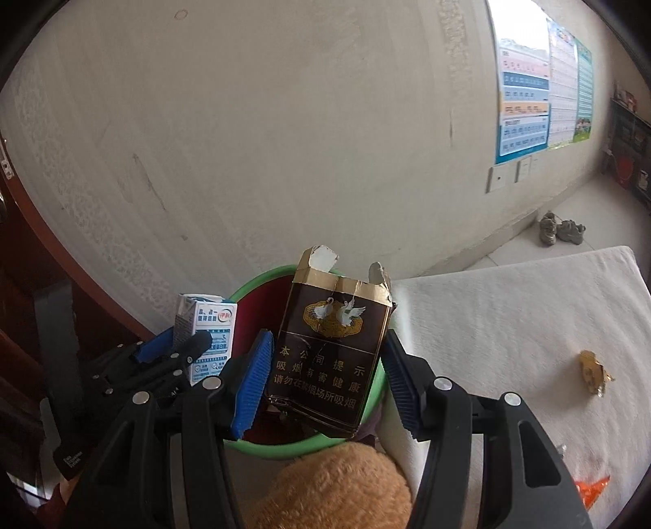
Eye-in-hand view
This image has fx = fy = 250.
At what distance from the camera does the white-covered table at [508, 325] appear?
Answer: About 233 mm.
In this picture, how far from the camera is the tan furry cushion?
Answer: About 126 mm.
